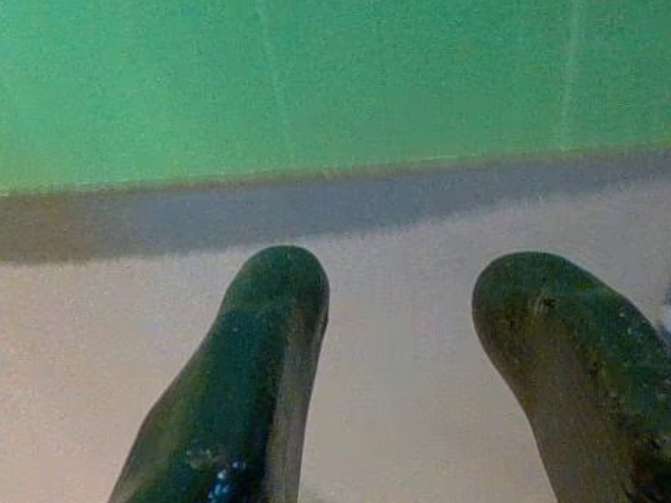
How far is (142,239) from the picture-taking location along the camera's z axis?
0.313m

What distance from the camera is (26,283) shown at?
0.348 meters

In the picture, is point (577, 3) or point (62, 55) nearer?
point (577, 3)

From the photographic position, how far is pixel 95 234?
315mm

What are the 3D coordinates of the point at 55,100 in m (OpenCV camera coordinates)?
(-0.119, -0.065, 0.252)

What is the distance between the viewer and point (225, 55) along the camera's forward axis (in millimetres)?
229

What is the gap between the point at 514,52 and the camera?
21.4cm

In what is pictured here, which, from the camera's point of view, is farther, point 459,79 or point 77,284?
point 77,284

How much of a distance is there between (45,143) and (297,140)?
116 millimetres

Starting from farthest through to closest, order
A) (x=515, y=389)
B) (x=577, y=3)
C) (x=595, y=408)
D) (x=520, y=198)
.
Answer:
(x=520, y=198) → (x=577, y=3) → (x=515, y=389) → (x=595, y=408)

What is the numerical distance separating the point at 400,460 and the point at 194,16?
33.2 centimetres

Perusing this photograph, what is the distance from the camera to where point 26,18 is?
9.05 inches

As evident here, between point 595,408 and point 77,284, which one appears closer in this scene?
point 595,408

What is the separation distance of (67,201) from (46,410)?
21.1cm

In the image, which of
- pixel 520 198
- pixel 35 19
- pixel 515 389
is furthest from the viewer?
pixel 520 198

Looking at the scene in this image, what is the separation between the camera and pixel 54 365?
39.9cm

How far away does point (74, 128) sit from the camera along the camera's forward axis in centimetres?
26.0

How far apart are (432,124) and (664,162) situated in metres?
0.103

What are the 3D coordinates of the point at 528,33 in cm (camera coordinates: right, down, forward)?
(7.1, -8.0, 20.9)

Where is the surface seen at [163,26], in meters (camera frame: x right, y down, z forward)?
(-0.066, -0.086, 0.225)

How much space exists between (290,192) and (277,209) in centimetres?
1.3

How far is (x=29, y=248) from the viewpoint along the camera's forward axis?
32.9 cm

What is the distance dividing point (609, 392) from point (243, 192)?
237 mm
